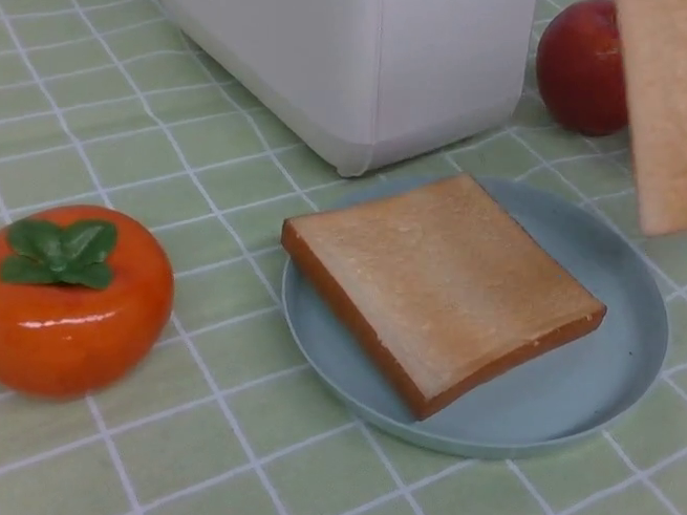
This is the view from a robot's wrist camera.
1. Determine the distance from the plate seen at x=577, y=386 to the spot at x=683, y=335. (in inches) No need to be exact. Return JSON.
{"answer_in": 3}
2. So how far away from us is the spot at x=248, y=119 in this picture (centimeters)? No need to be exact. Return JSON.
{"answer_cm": 57}
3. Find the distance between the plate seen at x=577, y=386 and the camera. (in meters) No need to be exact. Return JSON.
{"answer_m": 0.43}
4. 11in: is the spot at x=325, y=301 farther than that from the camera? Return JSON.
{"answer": true}
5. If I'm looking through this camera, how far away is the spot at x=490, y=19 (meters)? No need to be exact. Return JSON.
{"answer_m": 0.50}
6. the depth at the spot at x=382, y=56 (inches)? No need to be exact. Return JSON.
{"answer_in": 18}
